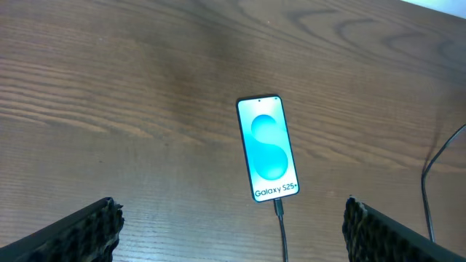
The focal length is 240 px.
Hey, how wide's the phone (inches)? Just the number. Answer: 2.9
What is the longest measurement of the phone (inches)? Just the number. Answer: 6.2
